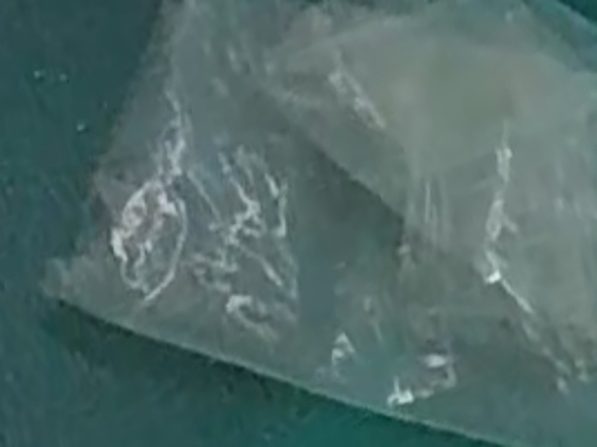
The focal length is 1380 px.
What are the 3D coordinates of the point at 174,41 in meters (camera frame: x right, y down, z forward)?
(-0.031, -0.046, 0.347)

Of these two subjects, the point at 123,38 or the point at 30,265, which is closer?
the point at 30,265

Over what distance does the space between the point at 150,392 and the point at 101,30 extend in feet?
0.33

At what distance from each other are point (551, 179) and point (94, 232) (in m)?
0.11

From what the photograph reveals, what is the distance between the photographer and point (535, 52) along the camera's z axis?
0.34m

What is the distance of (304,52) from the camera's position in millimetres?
331

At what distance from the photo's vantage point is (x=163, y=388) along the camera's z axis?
294 millimetres

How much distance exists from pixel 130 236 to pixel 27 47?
0.229 feet

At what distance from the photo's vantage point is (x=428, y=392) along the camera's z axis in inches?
11.36

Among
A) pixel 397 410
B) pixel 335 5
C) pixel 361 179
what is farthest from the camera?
pixel 335 5

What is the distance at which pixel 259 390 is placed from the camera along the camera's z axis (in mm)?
288

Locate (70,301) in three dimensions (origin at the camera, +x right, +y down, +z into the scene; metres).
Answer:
(-0.048, 0.016, 0.290)

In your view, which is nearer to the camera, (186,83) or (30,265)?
(30,265)

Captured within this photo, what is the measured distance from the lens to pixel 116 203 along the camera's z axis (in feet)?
1.01

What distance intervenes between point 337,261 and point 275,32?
6.8cm

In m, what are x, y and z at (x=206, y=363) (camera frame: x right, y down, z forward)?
(-0.019, 0.029, 0.287)

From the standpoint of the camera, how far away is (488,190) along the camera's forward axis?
0.32 m

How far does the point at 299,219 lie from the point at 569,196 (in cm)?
6.2

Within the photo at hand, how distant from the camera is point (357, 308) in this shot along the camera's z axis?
11.81 inches

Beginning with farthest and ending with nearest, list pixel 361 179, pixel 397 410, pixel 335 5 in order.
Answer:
pixel 335 5, pixel 361 179, pixel 397 410

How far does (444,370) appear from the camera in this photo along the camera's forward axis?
291 millimetres

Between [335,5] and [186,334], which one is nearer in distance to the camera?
[186,334]
